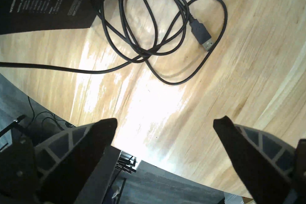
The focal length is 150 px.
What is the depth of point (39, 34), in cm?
18.3
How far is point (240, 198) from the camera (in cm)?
107.5
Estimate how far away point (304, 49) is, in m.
0.176
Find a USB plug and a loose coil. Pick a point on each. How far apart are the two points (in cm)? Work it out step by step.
USB plug: at (202, 34), depth ≈ 17.1 cm
Loose coil: at (157, 25), depth ≈ 17.6 cm
Difference in the image plane ≈ 5.3 cm
Depth difference = 17.6 - 17.1 = 0.5 cm
Total distance = sqrt(difference in the image plane^2 + depth difference^2) = sqrt(5.3^2 + 0.5^2) = 5.3 cm
